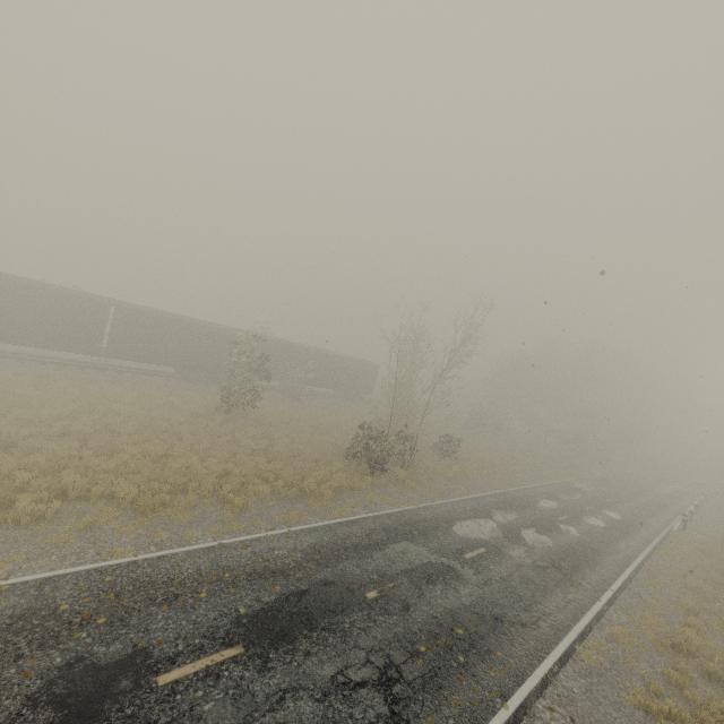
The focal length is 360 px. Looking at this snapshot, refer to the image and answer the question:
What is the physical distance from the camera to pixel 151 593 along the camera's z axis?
7973 millimetres

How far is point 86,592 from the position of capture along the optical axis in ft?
24.9

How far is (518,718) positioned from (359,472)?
12.4 m

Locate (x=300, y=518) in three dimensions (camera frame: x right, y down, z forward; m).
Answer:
(-2.23, 5.67, 13.09)

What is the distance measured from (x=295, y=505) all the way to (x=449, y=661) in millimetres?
7676

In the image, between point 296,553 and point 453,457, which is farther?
point 453,457

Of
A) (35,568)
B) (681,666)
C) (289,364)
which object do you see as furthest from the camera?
(289,364)

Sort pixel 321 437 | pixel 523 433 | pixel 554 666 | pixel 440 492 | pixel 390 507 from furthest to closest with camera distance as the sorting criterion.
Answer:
pixel 523 433 → pixel 321 437 → pixel 440 492 → pixel 390 507 → pixel 554 666

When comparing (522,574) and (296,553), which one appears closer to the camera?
(296,553)

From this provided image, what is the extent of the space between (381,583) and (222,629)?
458 cm

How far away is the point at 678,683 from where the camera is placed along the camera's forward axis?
969cm

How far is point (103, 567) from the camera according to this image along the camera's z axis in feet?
27.7

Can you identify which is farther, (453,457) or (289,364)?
(289,364)

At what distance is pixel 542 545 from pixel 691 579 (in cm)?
710

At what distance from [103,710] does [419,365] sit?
19.8m

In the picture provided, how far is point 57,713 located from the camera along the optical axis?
210 inches

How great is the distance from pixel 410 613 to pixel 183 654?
5431 millimetres

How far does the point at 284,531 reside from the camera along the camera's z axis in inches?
471

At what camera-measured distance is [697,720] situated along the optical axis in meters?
8.68

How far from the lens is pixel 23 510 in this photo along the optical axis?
925 cm

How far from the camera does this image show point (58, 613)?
273 inches
